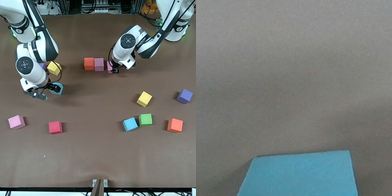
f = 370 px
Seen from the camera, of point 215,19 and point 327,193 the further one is point 215,19.
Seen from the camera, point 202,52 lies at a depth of 222 mm.
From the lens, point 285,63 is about 220 mm away.
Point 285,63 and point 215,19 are 48 mm apart.
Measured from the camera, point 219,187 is 245 mm away.
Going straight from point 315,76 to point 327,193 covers 72 mm.
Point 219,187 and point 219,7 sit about 114 mm from each other.
